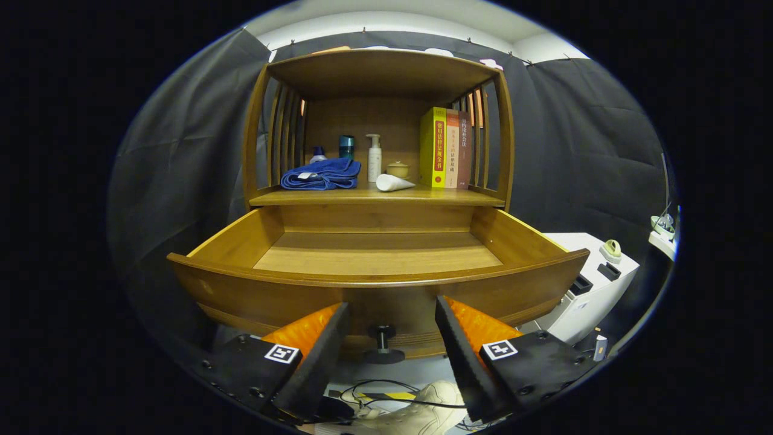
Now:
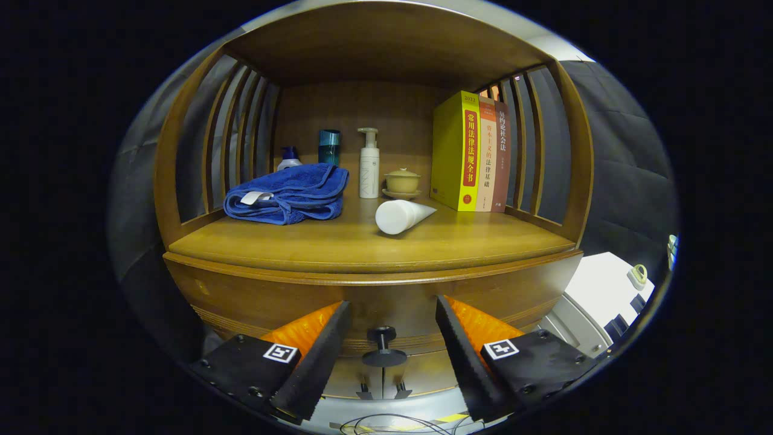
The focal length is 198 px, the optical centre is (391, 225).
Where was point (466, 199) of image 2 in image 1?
[437, 179]
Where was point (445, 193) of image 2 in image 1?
[425, 177]
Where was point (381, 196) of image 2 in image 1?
hidden
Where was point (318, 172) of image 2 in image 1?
[343, 162]
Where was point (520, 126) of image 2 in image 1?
[477, 129]
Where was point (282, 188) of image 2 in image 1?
[322, 170]
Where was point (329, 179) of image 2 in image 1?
[349, 167]
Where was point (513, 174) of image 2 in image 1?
[473, 163]
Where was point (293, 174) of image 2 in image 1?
[328, 163]
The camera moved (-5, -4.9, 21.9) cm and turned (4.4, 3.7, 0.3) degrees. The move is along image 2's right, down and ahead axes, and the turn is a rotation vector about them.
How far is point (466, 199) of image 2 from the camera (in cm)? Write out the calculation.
Same point in image 1: (437, 179)
Lens distortion: too large to triangulate
Depth by eye ≈ 36.5 cm
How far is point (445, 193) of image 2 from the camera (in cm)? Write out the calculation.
Same point in image 1: (425, 177)
Lens distortion: too large to triangulate
Depth by eye ≈ 42.4 cm
